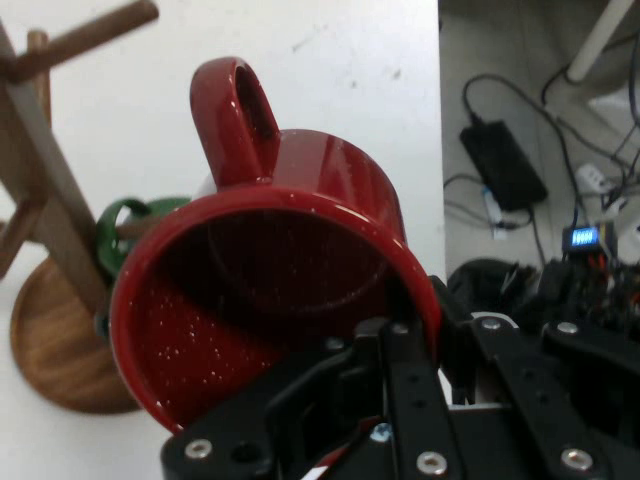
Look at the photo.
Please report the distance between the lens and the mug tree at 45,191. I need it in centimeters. 26.7 centimeters.
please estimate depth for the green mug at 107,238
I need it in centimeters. 32.0 centimeters.
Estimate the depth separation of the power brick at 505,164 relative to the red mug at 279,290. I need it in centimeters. 92.5 centimeters.
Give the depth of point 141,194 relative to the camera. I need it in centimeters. 49.8 centimeters.
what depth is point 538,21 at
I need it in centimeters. 138.9 centimeters.
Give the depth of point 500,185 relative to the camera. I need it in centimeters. 113.9 centimeters.
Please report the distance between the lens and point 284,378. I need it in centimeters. 13.0 centimeters.
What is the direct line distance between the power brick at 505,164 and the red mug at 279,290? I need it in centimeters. 100.9 centimeters.
